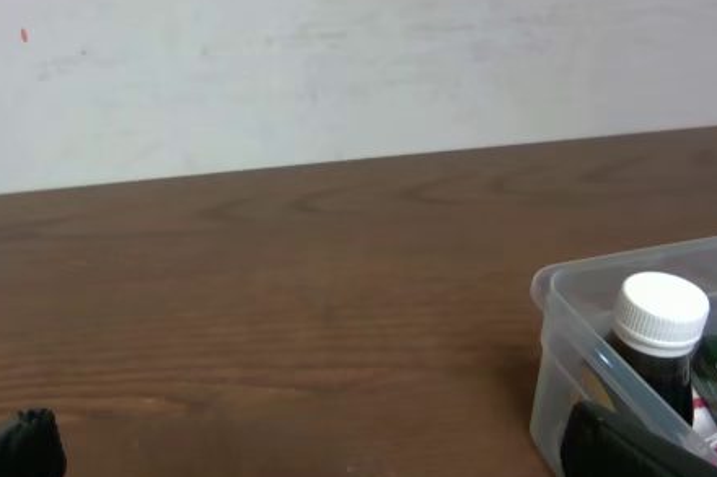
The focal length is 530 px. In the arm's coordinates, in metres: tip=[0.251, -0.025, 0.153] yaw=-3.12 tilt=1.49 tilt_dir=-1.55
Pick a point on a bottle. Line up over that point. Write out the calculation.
Bottle: at (662, 306)
Where the gripper would land: below the image
Offset right in the image ≈ 0.137 m
Offset up in the image ≈ 0.095 m
Image right, in the arm's axes = (cos(yaw), sin(yaw)) = (cos(-3.12), sin(-3.12)) = (-1.000, -0.022)
Image up, in the arm's axes = (-sin(yaw), cos(yaw)) = (0.022, -1.000)
Move = offset right * image right + offset up * image up = 0.137 * (-1.000, -0.022) + 0.095 * (0.022, -1.000) = (-0.135, -0.098) m
New position = tip + move = (0.251, -0.025) + (-0.135, -0.098) = (0.116, -0.123) m
Distance to move = sqrt((-0.135)^2 + (-0.098)^2) = 0.167 m
Lined up before the move (within 0.02 m)? 0.167 >= 0.02, so no
